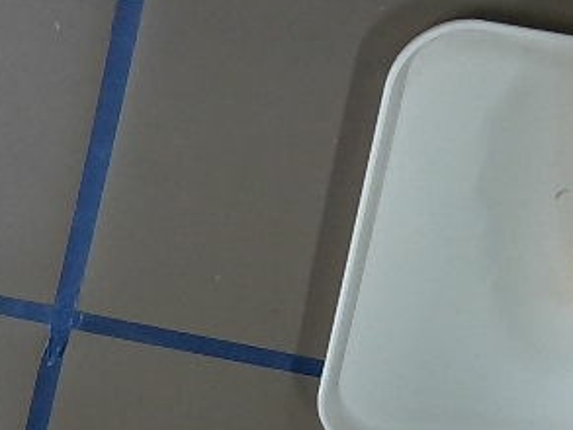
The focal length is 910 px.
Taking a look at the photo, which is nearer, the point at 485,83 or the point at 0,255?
the point at 485,83

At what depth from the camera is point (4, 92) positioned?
0.374m

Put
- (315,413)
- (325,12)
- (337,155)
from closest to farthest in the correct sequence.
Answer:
1. (325,12)
2. (337,155)
3. (315,413)

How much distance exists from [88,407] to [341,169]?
16.8cm

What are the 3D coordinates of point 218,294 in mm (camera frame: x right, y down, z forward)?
(-31, 35, 417)

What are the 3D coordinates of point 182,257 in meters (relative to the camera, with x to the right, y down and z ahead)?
(-0.046, 0.018, 0.409)

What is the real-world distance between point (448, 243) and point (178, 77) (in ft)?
0.459

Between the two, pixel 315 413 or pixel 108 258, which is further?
pixel 315 413

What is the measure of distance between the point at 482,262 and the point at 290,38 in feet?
0.445

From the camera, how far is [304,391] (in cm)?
44.2

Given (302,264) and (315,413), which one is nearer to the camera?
(302,264)

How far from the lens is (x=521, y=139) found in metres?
0.384

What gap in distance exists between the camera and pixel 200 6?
14.12 inches

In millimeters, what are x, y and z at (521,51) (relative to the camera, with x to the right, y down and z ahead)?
(97, -67, 366)

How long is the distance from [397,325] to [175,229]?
11.2cm

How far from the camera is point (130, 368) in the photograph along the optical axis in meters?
0.434

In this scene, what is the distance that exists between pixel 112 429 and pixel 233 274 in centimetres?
10.2

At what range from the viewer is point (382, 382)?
0.438m

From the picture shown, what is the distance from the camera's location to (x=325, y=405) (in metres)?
0.435

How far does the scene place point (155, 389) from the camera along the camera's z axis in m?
0.440

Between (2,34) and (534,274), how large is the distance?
0.826ft

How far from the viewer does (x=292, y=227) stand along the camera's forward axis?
1.323 feet

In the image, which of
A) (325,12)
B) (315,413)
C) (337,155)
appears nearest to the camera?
(325,12)
